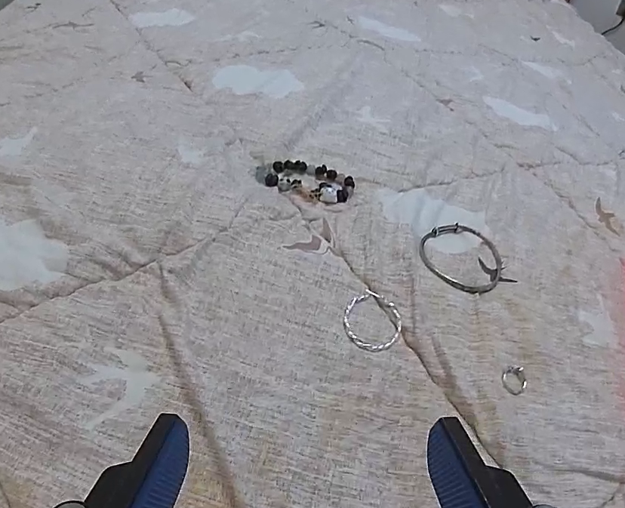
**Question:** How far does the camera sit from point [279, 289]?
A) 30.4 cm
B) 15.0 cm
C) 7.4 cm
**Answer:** A)

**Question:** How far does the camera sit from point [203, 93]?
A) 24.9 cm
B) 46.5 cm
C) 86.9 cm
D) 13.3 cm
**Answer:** B)

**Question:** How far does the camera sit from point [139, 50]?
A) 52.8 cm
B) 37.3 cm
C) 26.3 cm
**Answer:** A)

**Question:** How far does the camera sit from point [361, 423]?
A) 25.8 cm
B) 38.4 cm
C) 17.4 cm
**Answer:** A)

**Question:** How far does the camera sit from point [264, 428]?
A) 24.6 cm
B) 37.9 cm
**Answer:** A)

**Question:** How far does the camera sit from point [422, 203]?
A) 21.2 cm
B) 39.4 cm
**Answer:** B)

